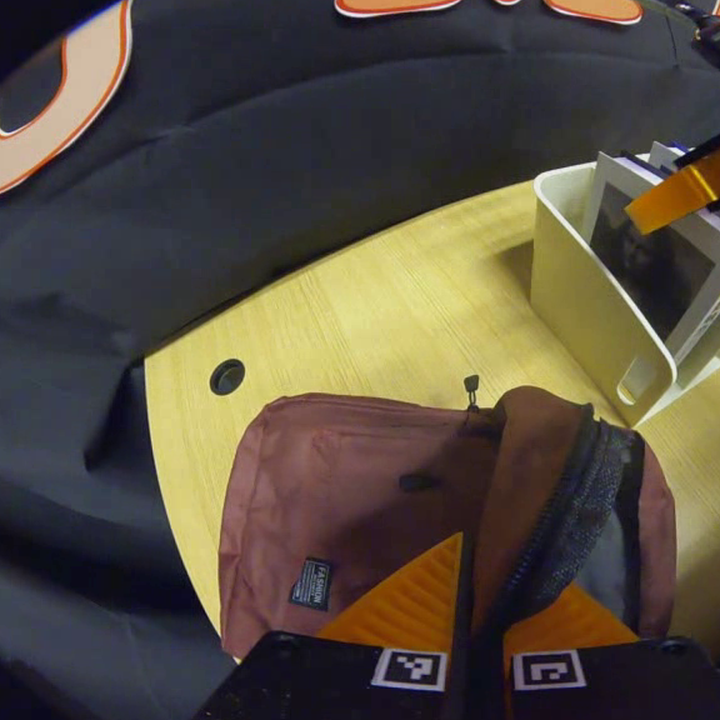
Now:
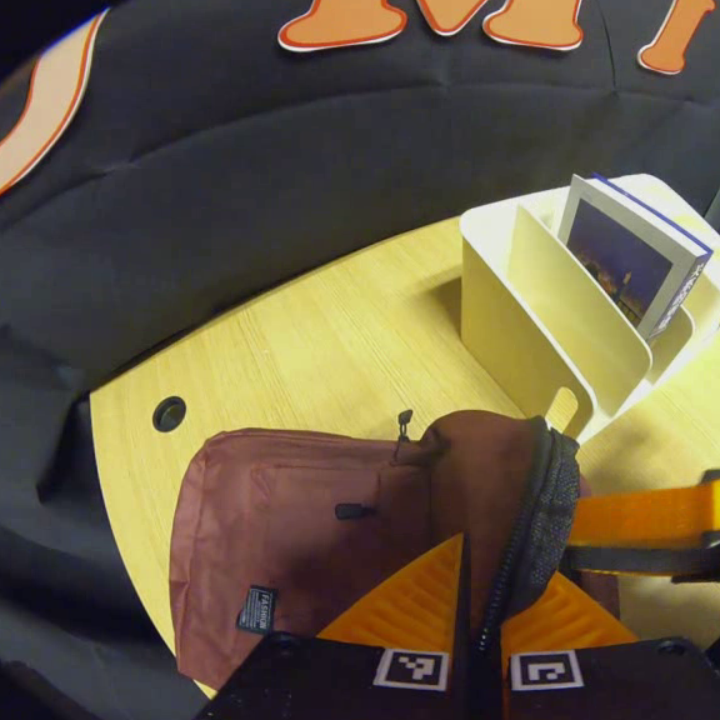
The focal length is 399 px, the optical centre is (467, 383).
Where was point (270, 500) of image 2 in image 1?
[331, 469]
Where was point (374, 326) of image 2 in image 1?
[441, 291]
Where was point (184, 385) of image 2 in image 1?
[243, 348]
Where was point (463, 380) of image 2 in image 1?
[532, 346]
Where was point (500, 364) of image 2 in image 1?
[572, 330]
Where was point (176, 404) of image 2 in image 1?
[235, 367]
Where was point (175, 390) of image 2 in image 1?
[234, 353]
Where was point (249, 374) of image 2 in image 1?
[311, 339]
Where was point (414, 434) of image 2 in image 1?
[484, 402]
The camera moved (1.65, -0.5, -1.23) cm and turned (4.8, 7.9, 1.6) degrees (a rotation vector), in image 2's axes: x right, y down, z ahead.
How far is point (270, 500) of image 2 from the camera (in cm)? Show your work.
Same point in image 1: (331, 469)
Lens distortion: too large to triangulate
Depth ≈ 30.0 cm
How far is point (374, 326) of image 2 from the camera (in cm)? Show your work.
Same point in image 1: (441, 291)
Lens distortion: too large to triangulate
Depth ≈ 49.8 cm
